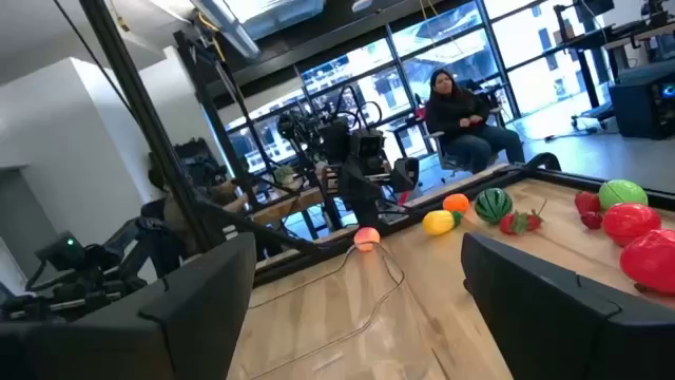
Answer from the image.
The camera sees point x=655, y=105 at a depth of 107.8in.
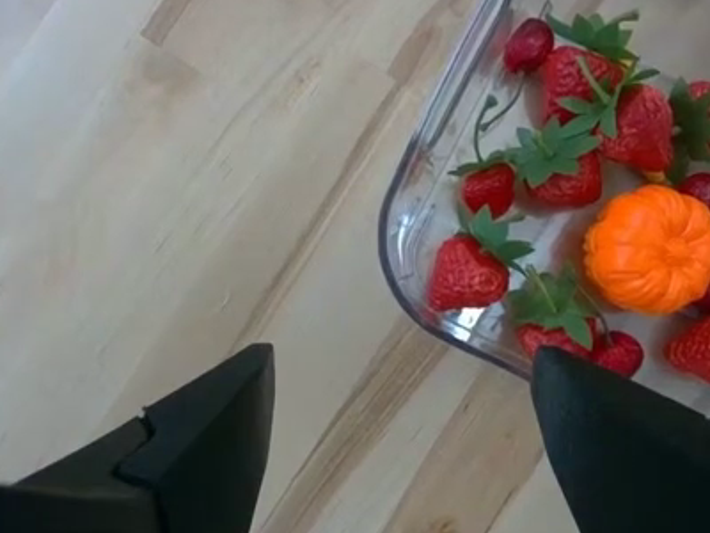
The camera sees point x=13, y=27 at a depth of 10.7in.
